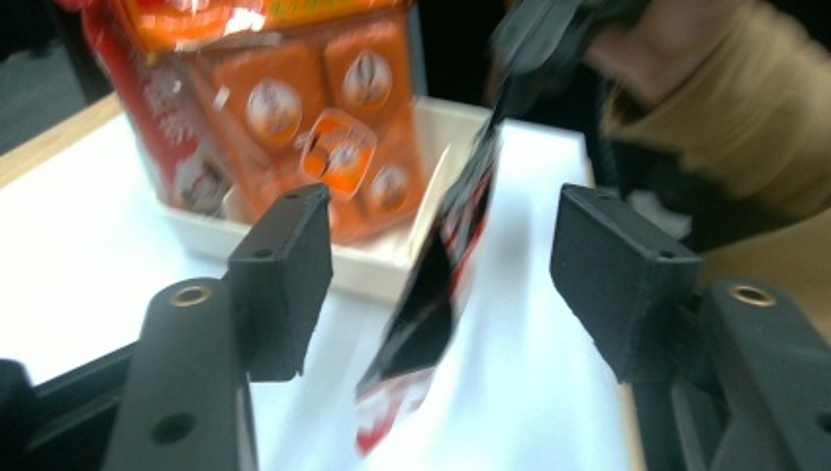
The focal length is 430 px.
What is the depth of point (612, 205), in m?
0.094
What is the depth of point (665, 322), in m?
0.078
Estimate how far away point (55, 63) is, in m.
1.995
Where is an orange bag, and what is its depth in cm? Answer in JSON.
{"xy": [293, 97], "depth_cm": 26.3}
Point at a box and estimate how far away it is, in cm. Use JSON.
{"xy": [392, 265], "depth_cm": 26.3}
